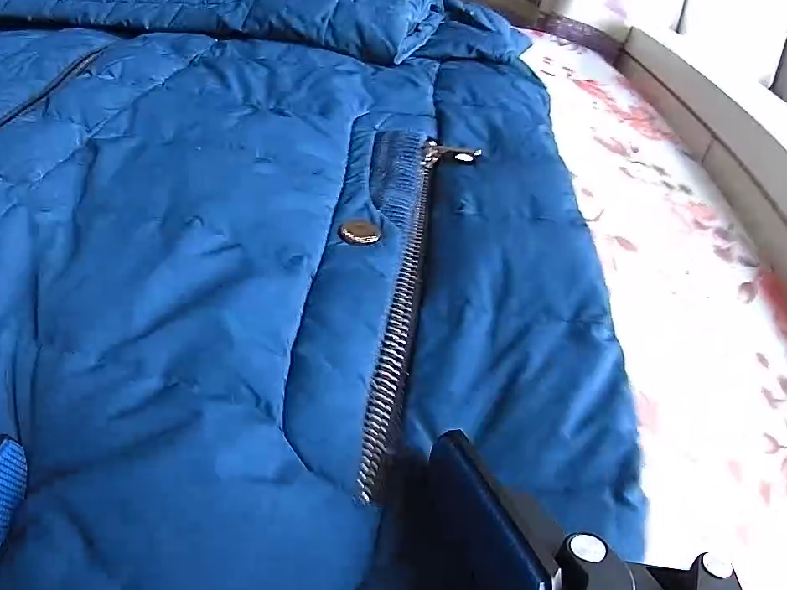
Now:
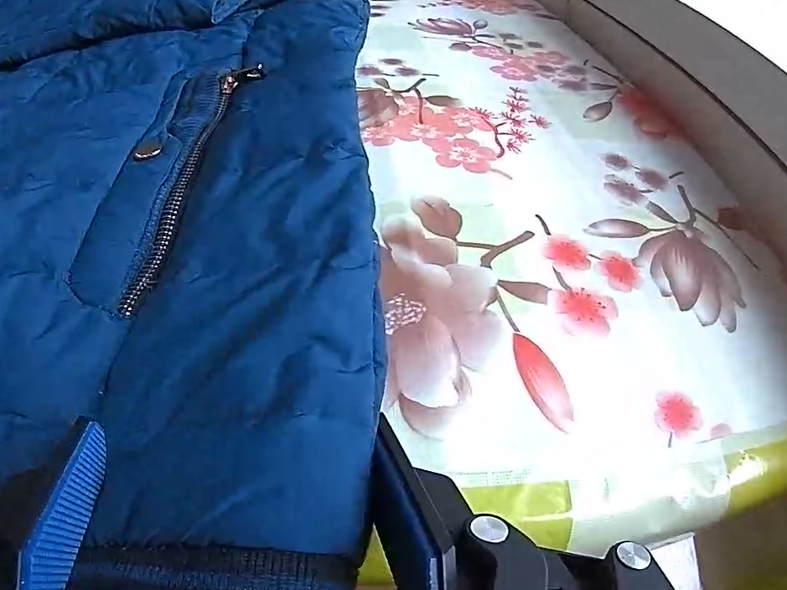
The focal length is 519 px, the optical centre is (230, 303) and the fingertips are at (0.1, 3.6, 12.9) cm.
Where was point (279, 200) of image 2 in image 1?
[554, 385]
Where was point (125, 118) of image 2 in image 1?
[313, 164]
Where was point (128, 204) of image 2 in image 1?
[352, 317]
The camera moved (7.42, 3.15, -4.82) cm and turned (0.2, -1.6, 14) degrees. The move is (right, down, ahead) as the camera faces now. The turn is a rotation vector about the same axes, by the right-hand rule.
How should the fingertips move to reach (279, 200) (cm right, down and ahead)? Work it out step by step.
Match in image 1: (554, 385)
Lens distortion: too large to triangulate
Estimated depth ≈ 16.5 cm
Right of the camera = (x - centre x) * depth / focal length = (279 - 230) * 16.5 / 519 = 1.6 cm
Down from the camera = (y - centre y) * depth / focal length = (200 - 303) * 16.5 / 519 = -3.3 cm
From the fingertips = (right, down, depth) - fingertips = (1.6, -3.3, 16.5) - (0.1, 3.6, 12.9) = (1.5, -6.9, 3.6) cm
Between the fingers? no
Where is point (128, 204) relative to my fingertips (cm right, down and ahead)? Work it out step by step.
Match in image 1: (352, 317)
Lens distortion: small
Without the rotation = (352, 317) rotated by (-0.2, 1.6, -14) degrees = (367, 287)
Disparity in x = 367 - 128 = 239 px
Pixels from centre = 367 - 230 = 137 px
Depth = (focal length * move right - pixels from centre * move ahead) / disparity = (519 * 7.42 - 137 * (-4.82)) / 239 = (3850.98 - (-660.34)) / 239 = 4511.32 / 239 = 18.9 cm
Right of the camera = (x - centre x) * depth / focal length = (128 - 230) * 18.9 / 519 = -3.7 cm
Down from the camera = (y - centre y) * depth / focal length = (204 - 303) * 18.9 / 519 = -3.6 cm
From the fingertips = (right, down, depth) - fingertips = (-3.7, -3.6, 18.9) - (0.1, 3.6, 12.9) = (-3.8, -7.2, 6.0) cm
Between the fingers? no
